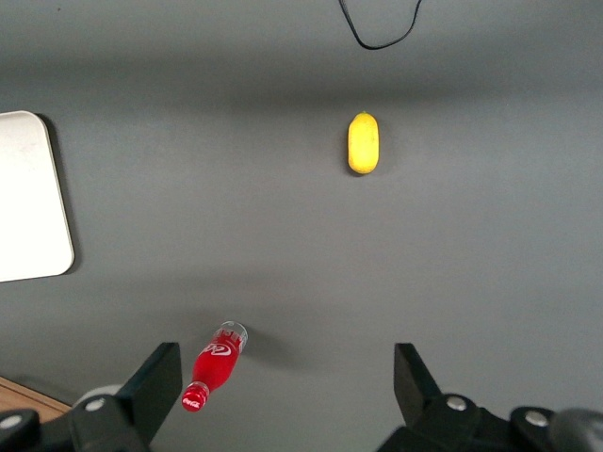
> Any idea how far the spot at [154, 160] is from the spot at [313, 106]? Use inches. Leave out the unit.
10.0
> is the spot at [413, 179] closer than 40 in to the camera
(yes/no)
yes
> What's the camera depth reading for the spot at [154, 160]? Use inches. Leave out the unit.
22.4
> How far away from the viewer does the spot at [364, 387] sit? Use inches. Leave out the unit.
24.3
